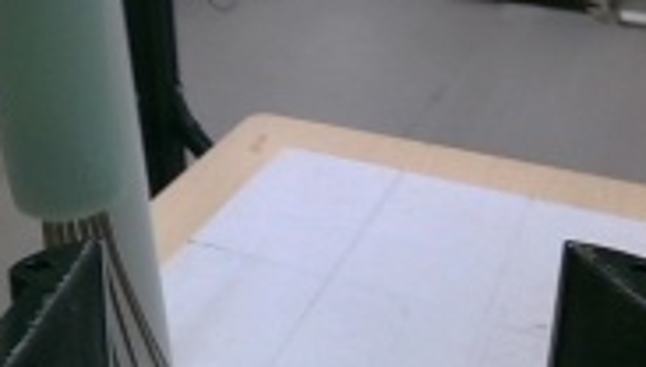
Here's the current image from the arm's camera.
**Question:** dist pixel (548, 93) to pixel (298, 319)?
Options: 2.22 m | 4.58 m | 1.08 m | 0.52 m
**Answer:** 2.22 m

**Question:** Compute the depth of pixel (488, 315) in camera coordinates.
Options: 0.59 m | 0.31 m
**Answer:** 0.59 m

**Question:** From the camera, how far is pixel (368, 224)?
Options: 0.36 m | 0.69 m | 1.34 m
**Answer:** 0.69 m

